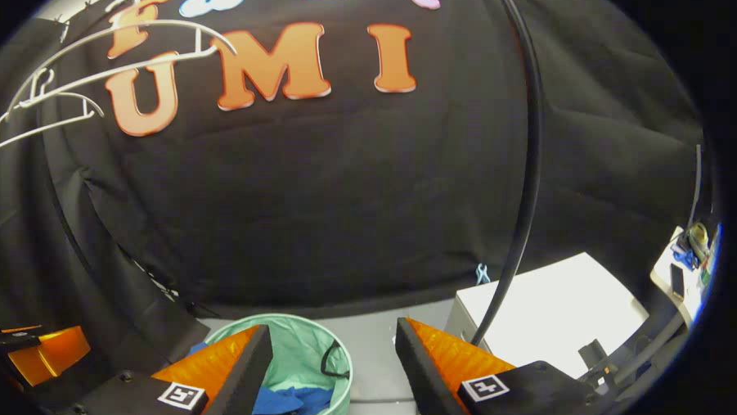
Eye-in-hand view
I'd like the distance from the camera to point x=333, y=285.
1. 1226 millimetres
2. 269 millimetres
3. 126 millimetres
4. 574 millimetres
1
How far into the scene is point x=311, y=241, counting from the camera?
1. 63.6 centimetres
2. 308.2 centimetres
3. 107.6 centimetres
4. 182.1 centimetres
3
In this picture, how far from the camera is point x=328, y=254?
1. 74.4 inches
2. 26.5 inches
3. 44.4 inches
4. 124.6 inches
3
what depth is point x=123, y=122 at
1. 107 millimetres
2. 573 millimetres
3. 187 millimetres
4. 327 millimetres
2
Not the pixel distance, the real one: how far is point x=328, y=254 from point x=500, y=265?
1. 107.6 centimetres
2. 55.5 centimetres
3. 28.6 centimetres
1
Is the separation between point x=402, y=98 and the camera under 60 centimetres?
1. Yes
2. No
2
